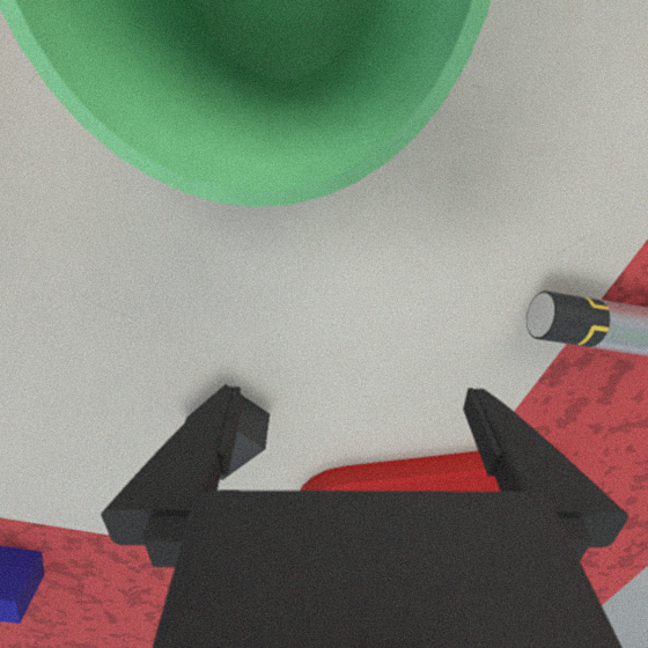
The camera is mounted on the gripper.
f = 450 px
- Checking: how far is the battery @ (588, 323) from my camera right now, in centimeters? A rough figure will do.
- Looks like 18 cm.
- Is the block @ (19, 581) at a shallower depth than the surface at (589, 310)?
- Nope.
- Pick the nearer of the surface at (4, 615) and the surface at (415, 45).
- Looks like the surface at (415, 45).
